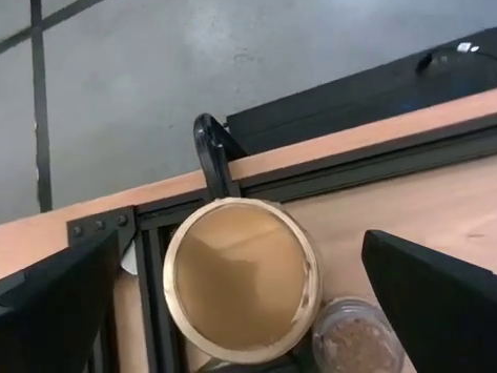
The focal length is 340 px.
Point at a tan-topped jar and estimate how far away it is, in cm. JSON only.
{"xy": [242, 278], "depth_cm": 13.1}
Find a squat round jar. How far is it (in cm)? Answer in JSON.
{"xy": [358, 334], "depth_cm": 15.5}
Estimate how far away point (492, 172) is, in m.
0.193
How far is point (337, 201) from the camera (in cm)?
22.0
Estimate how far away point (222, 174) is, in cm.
21.8
